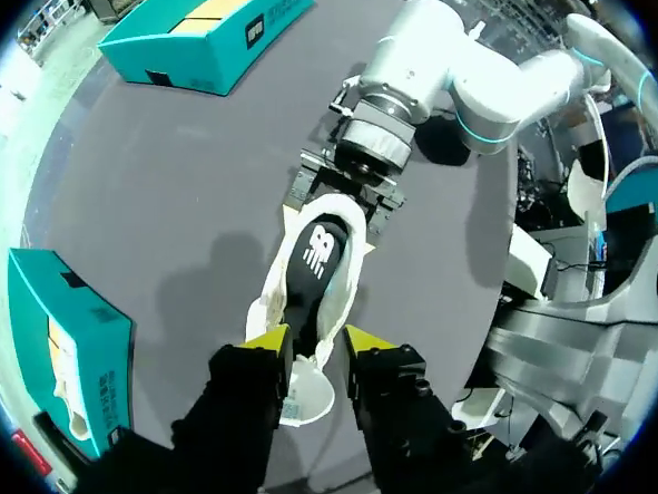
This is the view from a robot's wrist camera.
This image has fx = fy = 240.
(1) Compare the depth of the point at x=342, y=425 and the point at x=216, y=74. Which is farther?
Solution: The point at x=342, y=425.
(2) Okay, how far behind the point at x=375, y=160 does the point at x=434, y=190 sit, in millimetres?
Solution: 170 mm.
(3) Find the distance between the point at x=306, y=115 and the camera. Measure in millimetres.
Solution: 330 mm.
